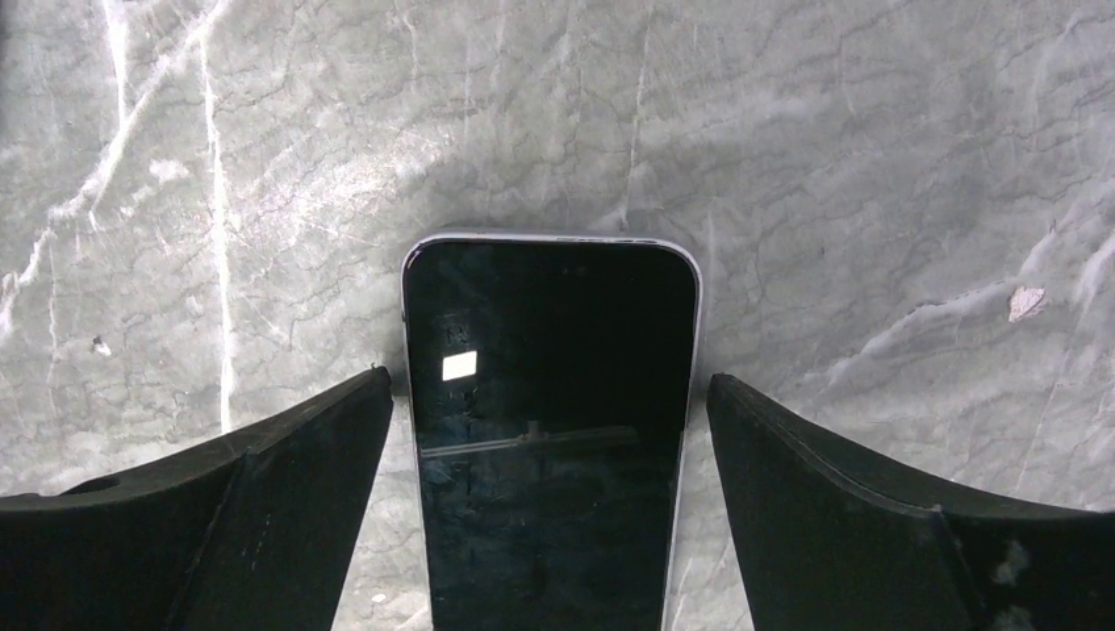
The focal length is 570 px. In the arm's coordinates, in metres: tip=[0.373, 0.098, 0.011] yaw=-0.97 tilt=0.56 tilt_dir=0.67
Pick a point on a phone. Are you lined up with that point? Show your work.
Phone: at (551, 318)
Spot straight below the gripper: (545, 384)
Error right in the picture ≈ 0.003 m
Error up in the picture ≈ 0.020 m
Picture right, in the arm's axes = (cos(yaw), sin(yaw)) = (cos(-0.97), sin(-0.97)) = (0.565, -0.825)
Picture up, in the arm's axes = (-sin(yaw), cos(yaw)) = (0.825, 0.565)
Move = error right · picture right + error up · picture up = 0.003 · (0.565, -0.825) + 0.020 · (0.825, 0.565) = (0.018, 0.009) m
Target = tip + move = (0.373, 0.098) + (0.018, 0.009) = (0.391, 0.107) m
Length of the move = √(0.018² + 0.009²) = 0.02012 m
Lined up (within 0.02 m)? 0.02012 ≥ 0.02, so no
